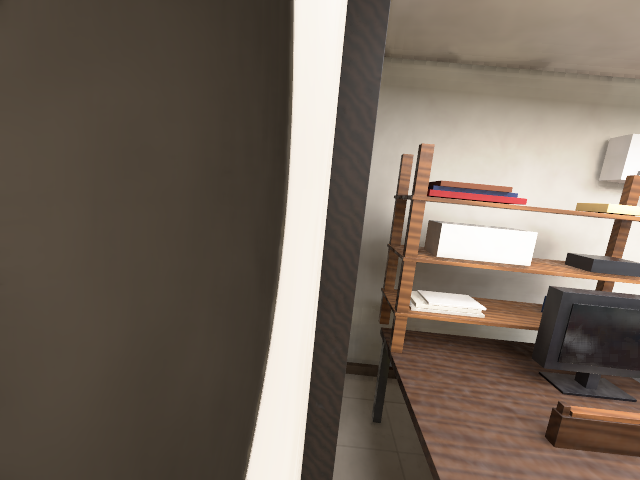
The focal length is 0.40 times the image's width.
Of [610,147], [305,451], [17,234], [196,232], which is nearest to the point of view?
[17,234]

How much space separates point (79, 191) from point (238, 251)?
283 mm

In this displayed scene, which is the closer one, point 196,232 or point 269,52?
point 196,232

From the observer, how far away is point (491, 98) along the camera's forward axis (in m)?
2.157

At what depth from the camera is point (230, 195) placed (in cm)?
36.6

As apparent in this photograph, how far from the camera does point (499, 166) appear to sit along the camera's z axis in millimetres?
2239

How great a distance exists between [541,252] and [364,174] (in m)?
2.355

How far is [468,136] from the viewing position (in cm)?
221.0

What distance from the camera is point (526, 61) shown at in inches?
79.07

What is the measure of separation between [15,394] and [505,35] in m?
2.504

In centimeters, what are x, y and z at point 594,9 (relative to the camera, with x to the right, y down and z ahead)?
(147.2, -123.6, 145.2)

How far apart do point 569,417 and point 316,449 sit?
0.999 meters

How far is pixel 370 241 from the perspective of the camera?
7.803 feet

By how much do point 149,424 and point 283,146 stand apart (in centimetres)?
63.1

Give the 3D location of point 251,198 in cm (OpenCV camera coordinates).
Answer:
(-11.8, -7.1, 46.6)

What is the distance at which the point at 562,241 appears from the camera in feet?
7.616

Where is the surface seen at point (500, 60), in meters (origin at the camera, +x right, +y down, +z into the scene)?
(1.352, -1.345, 2.028)

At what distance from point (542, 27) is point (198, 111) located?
90.85 inches

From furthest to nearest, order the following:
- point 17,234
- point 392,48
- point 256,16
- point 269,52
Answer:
point 392,48, point 269,52, point 256,16, point 17,234

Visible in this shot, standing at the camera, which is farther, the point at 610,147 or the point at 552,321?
the point at 610,147

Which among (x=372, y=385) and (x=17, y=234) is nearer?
(x=17, y=234)

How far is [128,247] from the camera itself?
0.607 ft

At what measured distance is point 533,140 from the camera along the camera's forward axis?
7.210 ft
